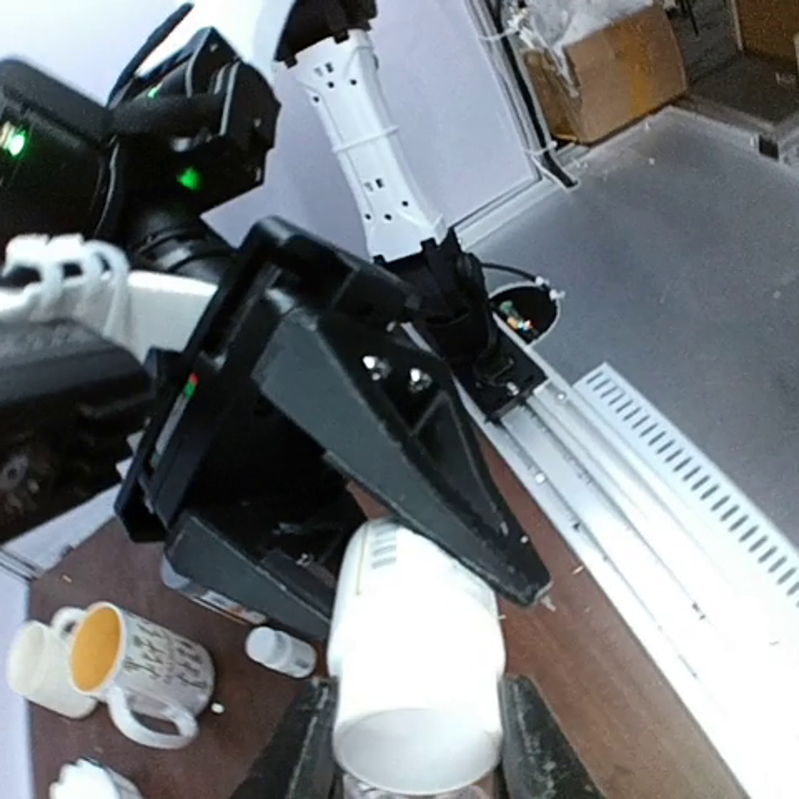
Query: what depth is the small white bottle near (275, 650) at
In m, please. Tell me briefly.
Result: 0.411 m from the camera.
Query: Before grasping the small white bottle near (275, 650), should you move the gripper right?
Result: no
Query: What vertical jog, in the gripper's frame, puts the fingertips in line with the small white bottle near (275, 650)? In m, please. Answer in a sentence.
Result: It's 0.252 m down.
